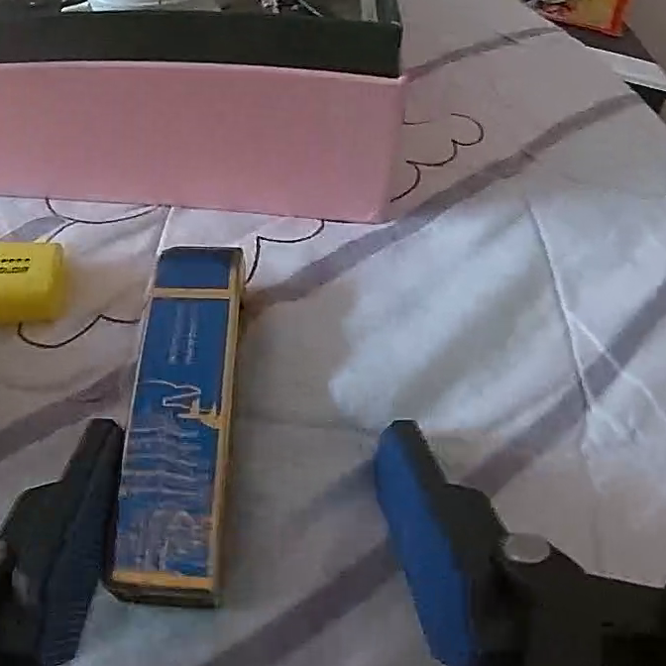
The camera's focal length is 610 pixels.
[INFO] the blue box grasp width: 0.7 inches
[INFO] the bench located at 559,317 z-depth: 5.5 inches
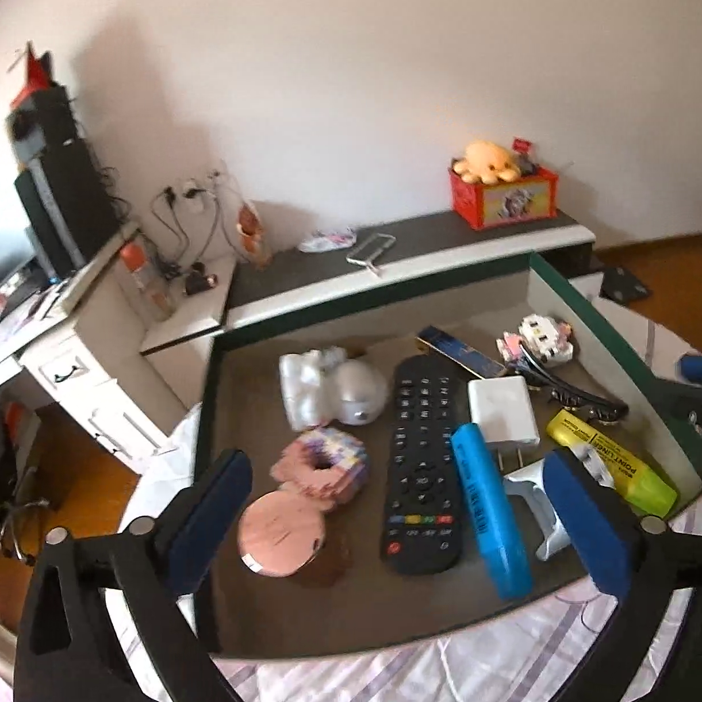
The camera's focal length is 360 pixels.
[INFO] the dark green box located at 592,310 z-depth: 8.6 inches
